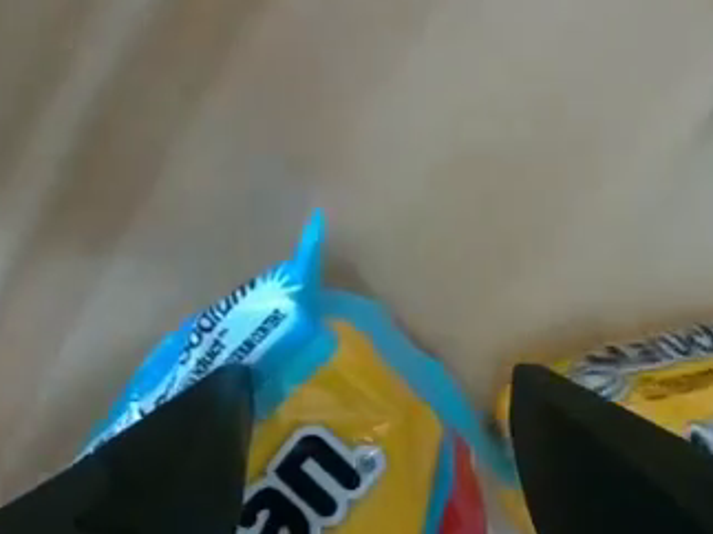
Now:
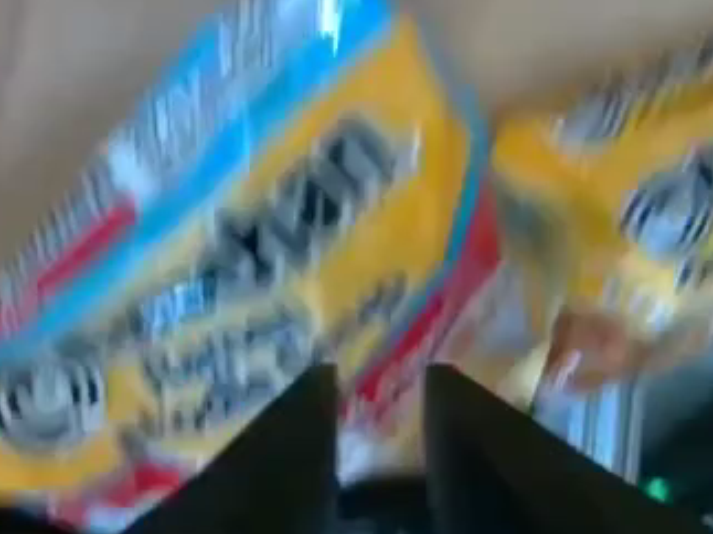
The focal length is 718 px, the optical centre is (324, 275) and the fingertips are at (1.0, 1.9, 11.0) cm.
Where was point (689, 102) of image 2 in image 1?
[680, 385]
